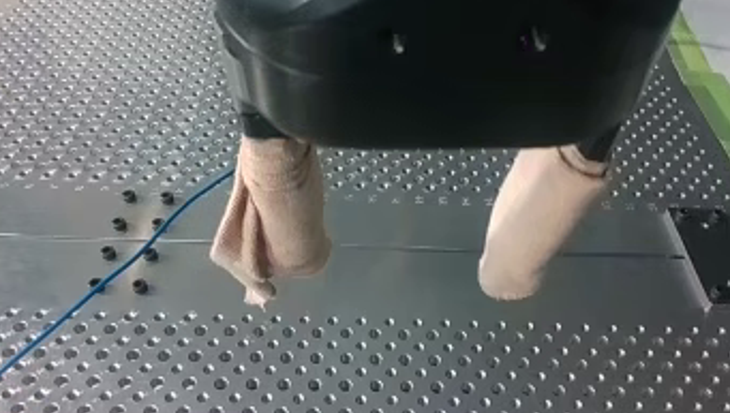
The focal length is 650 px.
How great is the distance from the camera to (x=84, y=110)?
609 mm

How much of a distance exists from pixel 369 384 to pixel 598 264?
0.211m

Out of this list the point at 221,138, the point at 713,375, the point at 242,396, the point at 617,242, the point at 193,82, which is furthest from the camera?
the point at 193,82

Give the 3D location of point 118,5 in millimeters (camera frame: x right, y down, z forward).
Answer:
(-279, -228, 745)

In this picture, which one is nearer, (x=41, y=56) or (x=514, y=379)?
(x=514, y=379)

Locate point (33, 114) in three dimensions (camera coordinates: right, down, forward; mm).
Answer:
(-304, -84, 602)

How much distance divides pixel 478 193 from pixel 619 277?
132 millimetres

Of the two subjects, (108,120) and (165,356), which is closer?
(165,356)

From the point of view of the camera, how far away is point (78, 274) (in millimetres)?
476

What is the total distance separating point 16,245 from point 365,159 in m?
0.285

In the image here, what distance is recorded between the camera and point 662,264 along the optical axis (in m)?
0.512

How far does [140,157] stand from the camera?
56.9cm

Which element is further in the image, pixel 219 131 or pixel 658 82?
pixel 658 82

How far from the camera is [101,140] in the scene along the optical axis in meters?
0.581

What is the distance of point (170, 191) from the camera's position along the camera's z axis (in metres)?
0.541

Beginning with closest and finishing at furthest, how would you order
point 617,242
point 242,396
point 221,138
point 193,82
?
point 242,396, point 617,242, point 221,138, point 193,82

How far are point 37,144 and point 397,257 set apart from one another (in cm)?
33.1

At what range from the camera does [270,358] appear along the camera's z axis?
17.14 inches

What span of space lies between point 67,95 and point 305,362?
14.65 inches

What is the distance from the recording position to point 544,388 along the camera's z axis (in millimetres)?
430

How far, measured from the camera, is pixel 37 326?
1.458ft

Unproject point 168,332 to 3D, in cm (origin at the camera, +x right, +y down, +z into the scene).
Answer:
(-13.4, 8.6, 44.6)

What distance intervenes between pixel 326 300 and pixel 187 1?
1.503 ft
